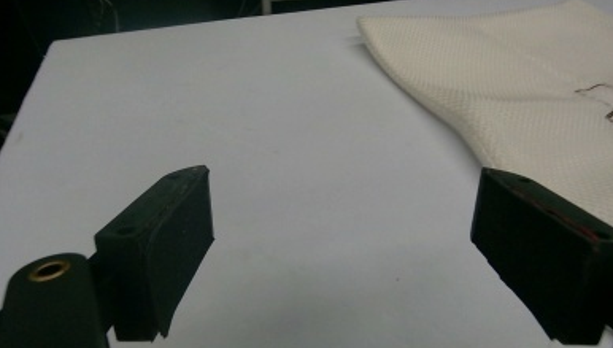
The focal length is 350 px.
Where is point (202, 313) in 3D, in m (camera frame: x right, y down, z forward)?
(-0.049, 0.066, 0.164)

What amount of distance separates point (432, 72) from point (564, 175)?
13.4 centimetres

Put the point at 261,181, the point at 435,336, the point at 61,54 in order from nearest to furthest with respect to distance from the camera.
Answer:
1. the point at 435,336
2. the point at 261,181
3. the point at 61,54

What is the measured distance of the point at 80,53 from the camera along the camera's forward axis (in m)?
0.343

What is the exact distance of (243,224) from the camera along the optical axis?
0.199 m

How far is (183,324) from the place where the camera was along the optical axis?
160 mm

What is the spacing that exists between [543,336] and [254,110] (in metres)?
0.226

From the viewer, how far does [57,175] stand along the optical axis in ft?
0.745

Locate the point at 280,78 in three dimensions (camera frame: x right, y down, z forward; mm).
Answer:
(-23, -85, 304)

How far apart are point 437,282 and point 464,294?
0.044 feet

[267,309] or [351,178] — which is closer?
[267,309]

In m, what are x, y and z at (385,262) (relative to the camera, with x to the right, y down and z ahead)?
(0.041, 0.046, 0.180)

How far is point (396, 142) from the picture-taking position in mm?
246

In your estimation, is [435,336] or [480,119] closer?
[435,336]

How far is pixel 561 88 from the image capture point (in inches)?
11.23

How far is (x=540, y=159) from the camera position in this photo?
22.8cm

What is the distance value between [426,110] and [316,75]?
10.0 centimetres

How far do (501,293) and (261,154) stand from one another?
0.162 meters

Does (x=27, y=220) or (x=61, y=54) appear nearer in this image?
(x=27, y=220)

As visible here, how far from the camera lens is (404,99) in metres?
0.282

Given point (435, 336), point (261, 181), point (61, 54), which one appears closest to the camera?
point (435, 336)

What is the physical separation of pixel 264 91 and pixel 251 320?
0.189 meters

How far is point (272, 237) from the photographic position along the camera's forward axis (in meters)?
0.192
